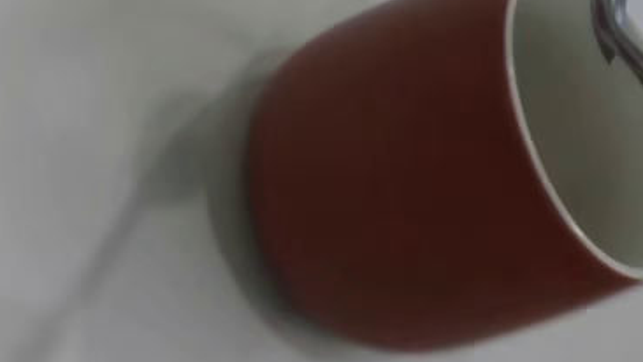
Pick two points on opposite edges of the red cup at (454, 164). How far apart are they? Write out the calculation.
Real size: about 8.4 cm
Endpoints: (395, 1), (513, 327)
Size in the image = sqrt((513 - 395)^2 + (327 - 1)^2) = 347 px
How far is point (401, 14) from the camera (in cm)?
25.9
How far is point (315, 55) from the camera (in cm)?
27.4
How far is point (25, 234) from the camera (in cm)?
22.9
